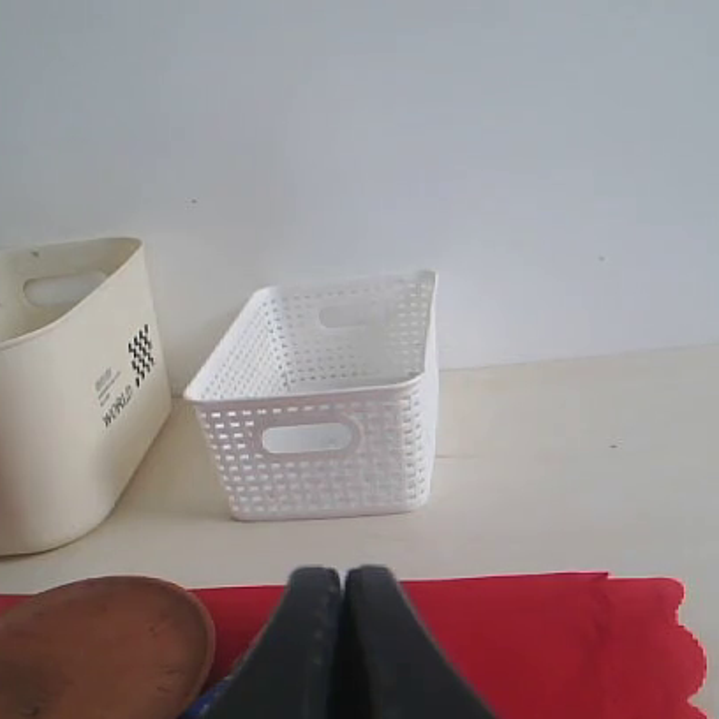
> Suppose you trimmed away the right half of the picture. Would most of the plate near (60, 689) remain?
yes
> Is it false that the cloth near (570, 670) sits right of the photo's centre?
no
